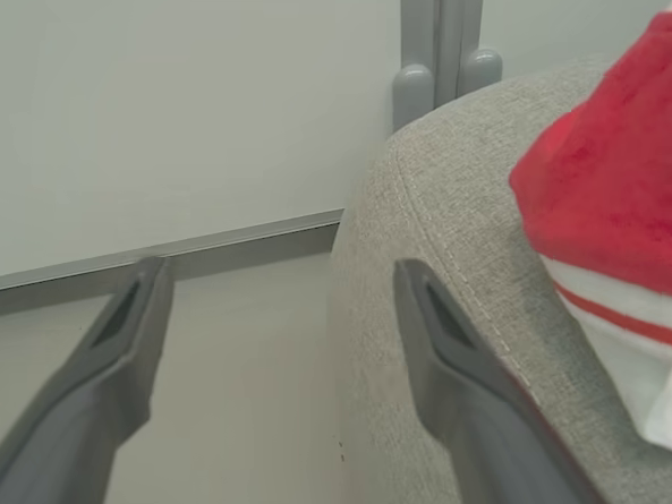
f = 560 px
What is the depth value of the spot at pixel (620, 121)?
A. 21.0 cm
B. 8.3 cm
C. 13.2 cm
C
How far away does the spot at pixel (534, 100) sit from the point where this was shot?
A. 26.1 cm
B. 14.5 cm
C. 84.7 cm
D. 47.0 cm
A
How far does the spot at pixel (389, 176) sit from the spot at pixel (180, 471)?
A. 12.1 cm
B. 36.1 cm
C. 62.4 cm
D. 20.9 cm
B
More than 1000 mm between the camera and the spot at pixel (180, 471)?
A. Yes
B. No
B
